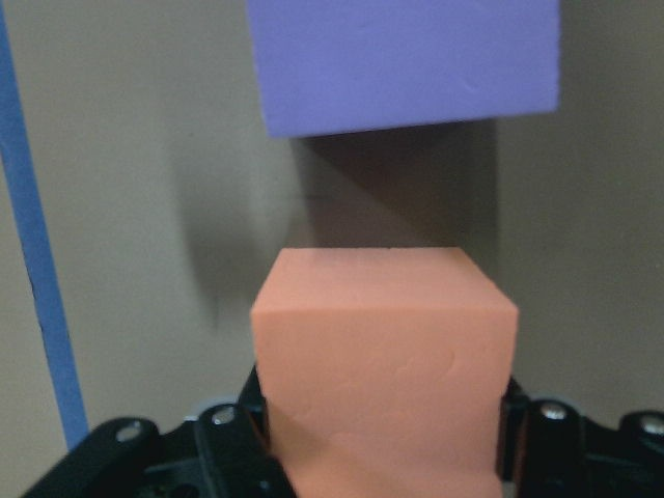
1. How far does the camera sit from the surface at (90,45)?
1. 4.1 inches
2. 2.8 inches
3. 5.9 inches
3
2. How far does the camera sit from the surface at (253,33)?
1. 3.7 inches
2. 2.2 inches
1
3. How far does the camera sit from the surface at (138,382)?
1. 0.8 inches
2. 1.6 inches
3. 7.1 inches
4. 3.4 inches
3
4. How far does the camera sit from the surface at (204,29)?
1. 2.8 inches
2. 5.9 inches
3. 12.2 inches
2
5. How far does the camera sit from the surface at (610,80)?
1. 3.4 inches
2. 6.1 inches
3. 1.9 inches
2
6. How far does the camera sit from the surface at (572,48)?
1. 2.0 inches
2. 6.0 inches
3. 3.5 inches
2
